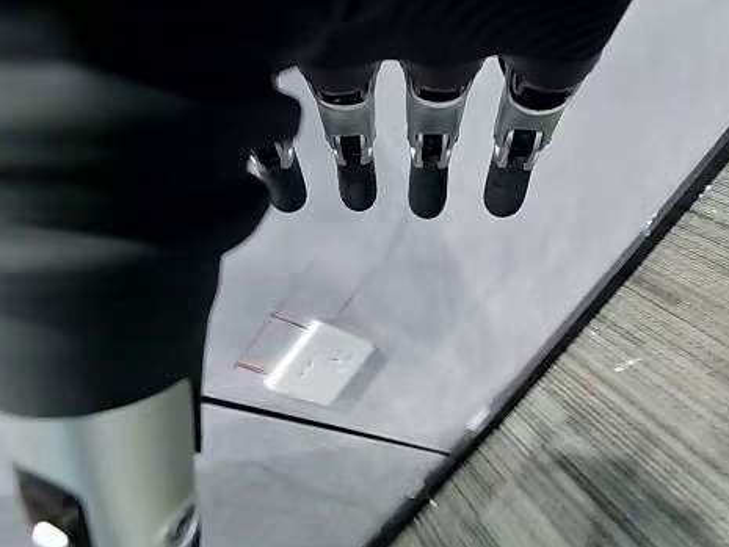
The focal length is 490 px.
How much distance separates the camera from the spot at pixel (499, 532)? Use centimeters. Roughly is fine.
about 65 centimeters
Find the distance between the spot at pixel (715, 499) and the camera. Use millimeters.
about 514 millimeters
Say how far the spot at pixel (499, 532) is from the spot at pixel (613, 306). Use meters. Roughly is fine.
about 0.36 meters
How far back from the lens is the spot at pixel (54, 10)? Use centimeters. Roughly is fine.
about 5 centimeters
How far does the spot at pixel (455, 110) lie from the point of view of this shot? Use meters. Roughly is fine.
about 0.14 meters
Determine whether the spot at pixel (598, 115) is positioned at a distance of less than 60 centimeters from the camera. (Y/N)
Y
